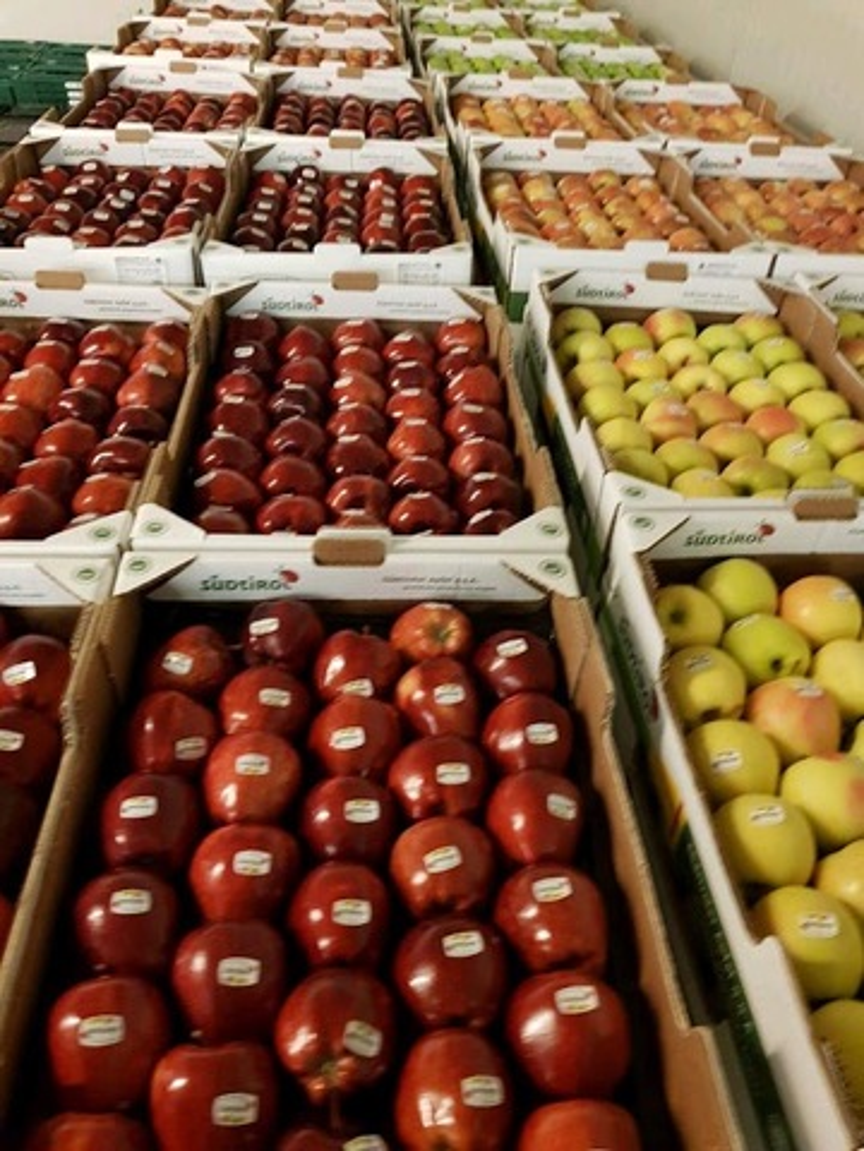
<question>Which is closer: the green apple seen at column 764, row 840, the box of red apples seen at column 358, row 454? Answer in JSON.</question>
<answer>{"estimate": "green apple"}</answer>
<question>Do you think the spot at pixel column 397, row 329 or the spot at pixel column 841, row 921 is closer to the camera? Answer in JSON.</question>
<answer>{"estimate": "spot at pixel column 841, row 921"}</answer>
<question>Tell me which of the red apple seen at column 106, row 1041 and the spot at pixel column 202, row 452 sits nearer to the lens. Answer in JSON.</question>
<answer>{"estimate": "red apple seen at column 106, row 1041"}</answer>
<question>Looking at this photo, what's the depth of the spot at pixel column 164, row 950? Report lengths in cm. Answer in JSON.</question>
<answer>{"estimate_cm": 103.1}</answer>
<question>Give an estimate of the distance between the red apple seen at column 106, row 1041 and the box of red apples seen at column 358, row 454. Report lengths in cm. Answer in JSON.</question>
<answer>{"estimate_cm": 62.4}</answer>
